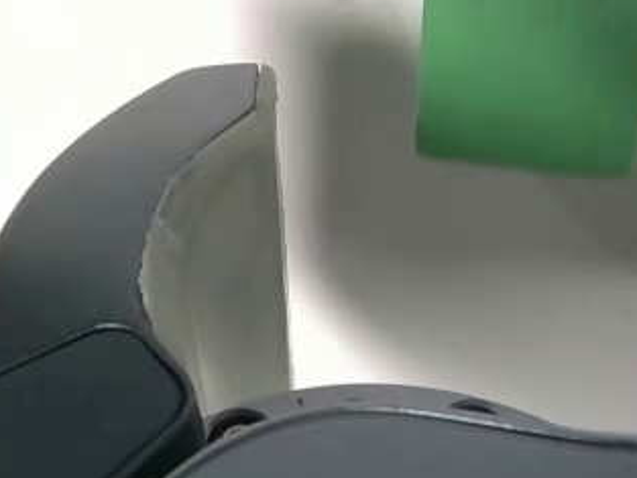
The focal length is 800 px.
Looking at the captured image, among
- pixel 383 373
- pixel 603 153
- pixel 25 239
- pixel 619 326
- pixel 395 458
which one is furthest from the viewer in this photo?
pixel 383 373

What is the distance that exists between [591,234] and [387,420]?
0.149 m

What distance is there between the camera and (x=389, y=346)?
23.6cm

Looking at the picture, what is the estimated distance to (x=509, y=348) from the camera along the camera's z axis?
0.739 feet

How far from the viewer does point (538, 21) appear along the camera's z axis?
134 mm

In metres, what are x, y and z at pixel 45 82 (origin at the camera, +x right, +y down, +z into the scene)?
(-0.076, -0.044, 0.214)

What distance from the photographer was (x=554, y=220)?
19.9 cm

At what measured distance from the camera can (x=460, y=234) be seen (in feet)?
0.683

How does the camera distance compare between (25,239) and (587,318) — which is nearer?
(25,239)

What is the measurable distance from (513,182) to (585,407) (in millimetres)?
73

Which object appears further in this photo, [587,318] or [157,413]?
[587,318]

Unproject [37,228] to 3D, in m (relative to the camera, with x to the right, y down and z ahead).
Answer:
(-0.031, -0.001, 0.087)

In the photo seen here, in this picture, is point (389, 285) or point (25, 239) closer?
point (25, 239)

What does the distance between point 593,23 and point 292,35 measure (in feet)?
0.256

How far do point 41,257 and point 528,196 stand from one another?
0.140 m

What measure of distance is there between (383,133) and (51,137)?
97 mm

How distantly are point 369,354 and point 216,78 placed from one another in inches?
5.58

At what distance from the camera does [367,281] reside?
8.84 inches

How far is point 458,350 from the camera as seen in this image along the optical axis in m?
0.230

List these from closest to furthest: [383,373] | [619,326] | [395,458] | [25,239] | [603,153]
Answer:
[395,458], [25,239], [603,153], [619,326], [383,373]

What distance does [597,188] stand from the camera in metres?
0.192

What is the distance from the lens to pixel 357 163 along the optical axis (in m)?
0.204

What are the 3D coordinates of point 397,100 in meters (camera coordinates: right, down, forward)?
(0.019, -0.034, 0.192)
